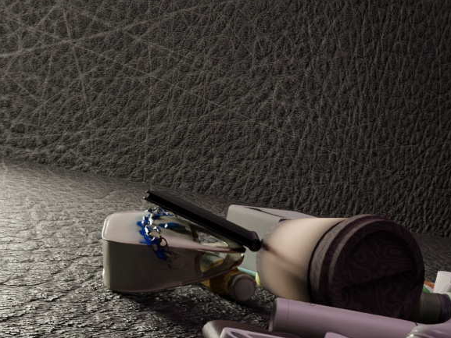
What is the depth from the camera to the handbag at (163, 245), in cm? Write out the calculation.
Opposite edges: (102, 265), (243, 248)
Real size across the view ≈ 20.2 cm
Apparent size = √((243 − 102)² + (265 − 248)²) = 142 px
Focal length ≈ 720 px
Distance from the camera = focal length × real size / apparent size = 720 × 20.2 / 142 = 102.4 cm
